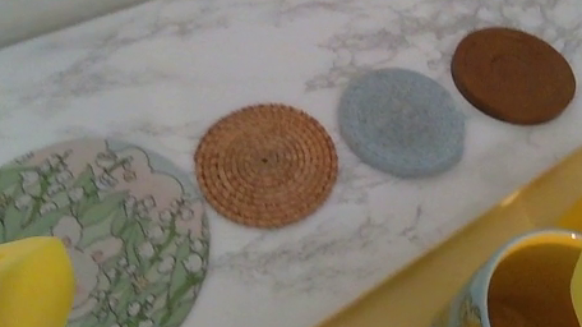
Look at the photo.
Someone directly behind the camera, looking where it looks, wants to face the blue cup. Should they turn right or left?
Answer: right
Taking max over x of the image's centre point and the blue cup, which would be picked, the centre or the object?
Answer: the object
